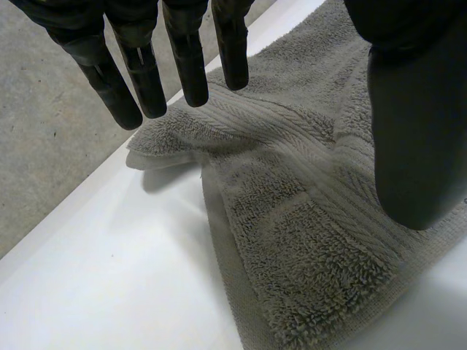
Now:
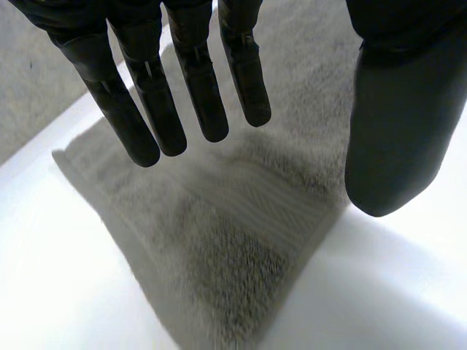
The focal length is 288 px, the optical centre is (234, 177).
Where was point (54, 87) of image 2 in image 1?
[77, 153]
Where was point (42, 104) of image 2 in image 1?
[65, 172]
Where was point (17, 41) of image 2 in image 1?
[42, 112]
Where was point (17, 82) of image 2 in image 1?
[41, 152]
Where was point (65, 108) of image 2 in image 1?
[88, 173]
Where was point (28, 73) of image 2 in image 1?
[51, 142]
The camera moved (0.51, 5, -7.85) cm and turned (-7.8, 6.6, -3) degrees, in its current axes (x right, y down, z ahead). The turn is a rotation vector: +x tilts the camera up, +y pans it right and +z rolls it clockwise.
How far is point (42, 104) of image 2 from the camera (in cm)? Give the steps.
Same point in image 1: (65, 172)
Lens distortion: small
Corrected for the turn = (65, 172) rotated by (7.8, -6.6, 3) degrees = (16, 120)
Parallax in x = 16 - 42 = -26 px
Pixels from centre = 16 - 234 = -218 px
Depth = (focal length * move right - pixels from centre * move ahead) / parallax = (288 * 0.51 - (-218) * (-7.85)) / (-26) = (146.88 - 1711.3) / (-26) = -1564.42 / (-26) = 60.2 cm
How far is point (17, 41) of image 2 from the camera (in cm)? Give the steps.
Same point in image 1: (42, 112)
Lens distortion: small
Corrected for the turn = (42, 112) rotated by (7.8, -6.6, 3) degrees = (-16, 48)
Parallax in x = -16 - 17 = -33 px
Pixels from centre = -16 - 234 = -250 px
Depth = (focal length * move right - pixels from centre * move ahead) / parallax = (288 * 0.51 - (-250) * (-7.85)) / (-33) = (146.88 - 1962.5) / (-33) = -1815.62 / (-33) = 55.0 cm
